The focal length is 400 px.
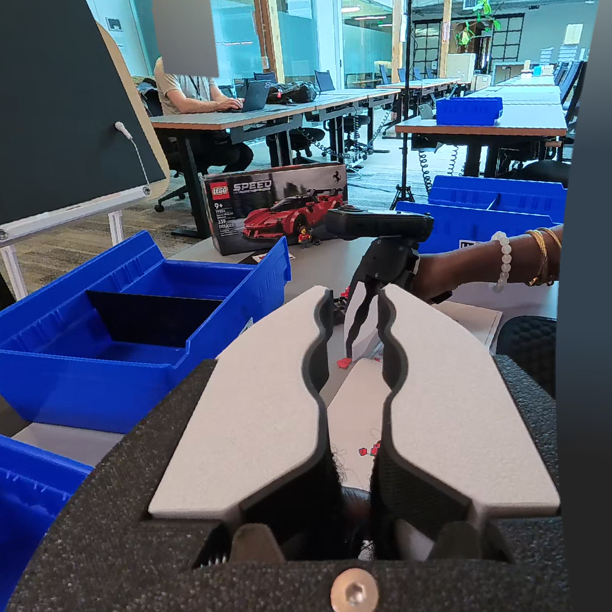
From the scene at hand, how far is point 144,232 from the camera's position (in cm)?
60.4

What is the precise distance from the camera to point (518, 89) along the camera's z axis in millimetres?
3458

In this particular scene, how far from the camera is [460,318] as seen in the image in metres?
0.52

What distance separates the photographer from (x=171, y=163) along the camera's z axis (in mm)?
3109

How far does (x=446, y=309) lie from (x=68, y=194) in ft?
1.64

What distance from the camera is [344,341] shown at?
0.51 m

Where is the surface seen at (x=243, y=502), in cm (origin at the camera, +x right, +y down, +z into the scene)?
(-0.9, 3.2, 6.6)

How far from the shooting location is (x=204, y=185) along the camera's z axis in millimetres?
743

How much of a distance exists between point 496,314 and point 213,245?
0.58 meters

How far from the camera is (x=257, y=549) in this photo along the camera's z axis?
0.06 m

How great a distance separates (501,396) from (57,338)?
504 millimetres

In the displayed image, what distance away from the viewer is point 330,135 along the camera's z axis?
4.43 meters

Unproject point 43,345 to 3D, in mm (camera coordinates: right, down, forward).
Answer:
(-271, 42, 461)

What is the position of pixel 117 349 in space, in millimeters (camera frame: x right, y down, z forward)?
(-229, 55, 532)

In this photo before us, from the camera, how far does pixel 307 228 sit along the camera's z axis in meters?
0.81
